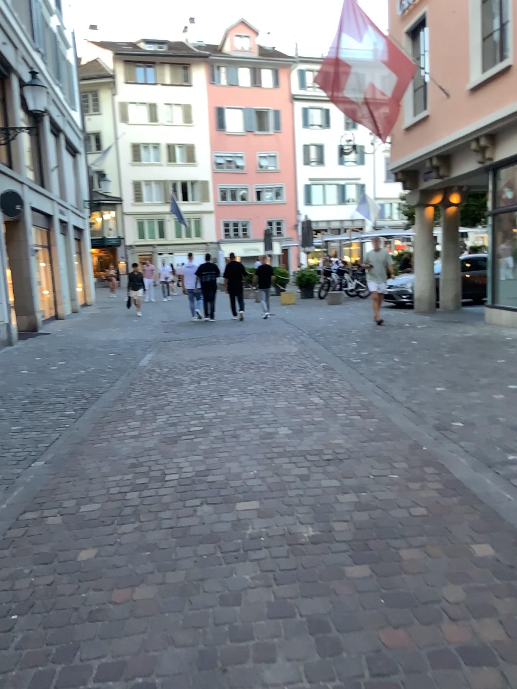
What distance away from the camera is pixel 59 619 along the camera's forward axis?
2162 millimetres

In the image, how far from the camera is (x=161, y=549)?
2.66m

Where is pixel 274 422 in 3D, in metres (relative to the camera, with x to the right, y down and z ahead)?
(0.14, 0.69, 4.61)

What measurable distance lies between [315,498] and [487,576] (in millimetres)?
1044

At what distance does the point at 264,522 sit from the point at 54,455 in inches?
80.2

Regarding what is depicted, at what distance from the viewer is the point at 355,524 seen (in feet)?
9.16

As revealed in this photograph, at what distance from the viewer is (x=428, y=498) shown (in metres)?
3.06

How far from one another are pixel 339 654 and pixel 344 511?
1.10m

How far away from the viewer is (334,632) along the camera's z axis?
6.50 feet

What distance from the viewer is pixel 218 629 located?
2035 mm

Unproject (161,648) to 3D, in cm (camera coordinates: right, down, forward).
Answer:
(-33, 107, 195)

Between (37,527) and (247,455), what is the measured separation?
1420mm

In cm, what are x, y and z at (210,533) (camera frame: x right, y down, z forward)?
(-23, 96, 279)

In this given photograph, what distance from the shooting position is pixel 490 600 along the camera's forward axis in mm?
2127

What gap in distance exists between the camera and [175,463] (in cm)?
383

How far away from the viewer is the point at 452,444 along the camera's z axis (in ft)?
12.7
